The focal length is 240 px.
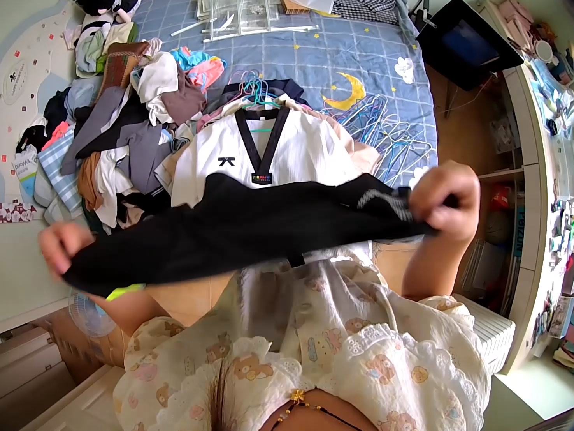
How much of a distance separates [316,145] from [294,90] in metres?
0.282

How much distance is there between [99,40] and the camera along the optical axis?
0.786 m

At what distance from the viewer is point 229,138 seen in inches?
31.75

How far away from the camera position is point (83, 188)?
0.762 m

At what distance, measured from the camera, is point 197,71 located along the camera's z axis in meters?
0.844

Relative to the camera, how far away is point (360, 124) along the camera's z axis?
88.9 centimetres

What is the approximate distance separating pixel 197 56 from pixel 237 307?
3.542ft

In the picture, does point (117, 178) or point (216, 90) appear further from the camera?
point (216, 90)

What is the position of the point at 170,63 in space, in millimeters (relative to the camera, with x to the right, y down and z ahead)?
(-469, -630, 759)

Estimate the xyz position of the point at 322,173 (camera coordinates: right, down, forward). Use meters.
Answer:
(0.116, -0.138, 0.772)

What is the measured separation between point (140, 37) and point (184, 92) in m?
0.640

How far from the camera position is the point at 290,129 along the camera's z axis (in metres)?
0.808

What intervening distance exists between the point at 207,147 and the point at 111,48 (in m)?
0.956

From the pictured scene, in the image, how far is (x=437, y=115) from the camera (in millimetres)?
1419

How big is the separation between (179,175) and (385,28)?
1.217m

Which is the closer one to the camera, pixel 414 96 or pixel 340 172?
pixel 340 172

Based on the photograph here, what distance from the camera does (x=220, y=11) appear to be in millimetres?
851

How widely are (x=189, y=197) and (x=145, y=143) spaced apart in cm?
33.6

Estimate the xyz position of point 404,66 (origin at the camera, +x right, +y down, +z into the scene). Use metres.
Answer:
(0.584, -0.707, 0.893)

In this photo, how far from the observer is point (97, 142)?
2.565 ft
